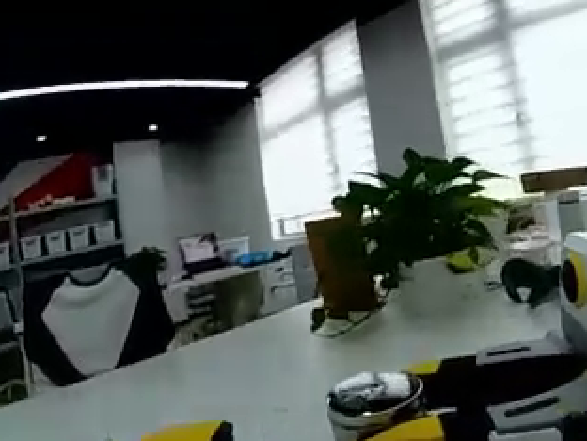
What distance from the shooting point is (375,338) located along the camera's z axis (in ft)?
2.445

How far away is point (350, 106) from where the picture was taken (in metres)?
3.248

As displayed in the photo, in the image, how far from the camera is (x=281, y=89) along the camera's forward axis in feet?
13.329

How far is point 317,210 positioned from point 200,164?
2463 millimetres

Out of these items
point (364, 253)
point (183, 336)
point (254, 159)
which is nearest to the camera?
point (364, 253)

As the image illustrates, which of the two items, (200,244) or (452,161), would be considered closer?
(452,161)

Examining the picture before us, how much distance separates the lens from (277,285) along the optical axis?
8.943ft

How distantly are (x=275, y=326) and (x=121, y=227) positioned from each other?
423.4 centimetres

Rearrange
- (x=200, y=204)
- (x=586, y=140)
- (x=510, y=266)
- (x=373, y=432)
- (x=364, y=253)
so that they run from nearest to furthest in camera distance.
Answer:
(x=373, y=432) → (x=510, y=266) → (x=364, y=253) → (x=586, y=140) → (x=200, y=204)

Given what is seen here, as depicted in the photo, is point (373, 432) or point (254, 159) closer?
point (373, 432)

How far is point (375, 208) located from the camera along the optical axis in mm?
878

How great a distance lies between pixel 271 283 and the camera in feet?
9.383

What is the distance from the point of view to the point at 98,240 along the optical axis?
4.422 meters

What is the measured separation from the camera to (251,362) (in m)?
0.756

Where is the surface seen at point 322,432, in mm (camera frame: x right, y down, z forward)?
(22, 249, 424)

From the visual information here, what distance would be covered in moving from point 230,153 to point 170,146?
1.010 meters

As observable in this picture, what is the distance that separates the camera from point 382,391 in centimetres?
19.4

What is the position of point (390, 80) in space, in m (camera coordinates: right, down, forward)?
(0.684, -1.075, 2.817)

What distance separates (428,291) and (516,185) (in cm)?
175.6

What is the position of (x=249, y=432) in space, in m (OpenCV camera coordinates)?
(-0.073, 0.267, 0.461)

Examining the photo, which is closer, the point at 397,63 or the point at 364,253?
the point at 364,253

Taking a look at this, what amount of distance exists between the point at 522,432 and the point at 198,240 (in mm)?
3329

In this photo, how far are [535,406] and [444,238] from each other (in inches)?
27.69
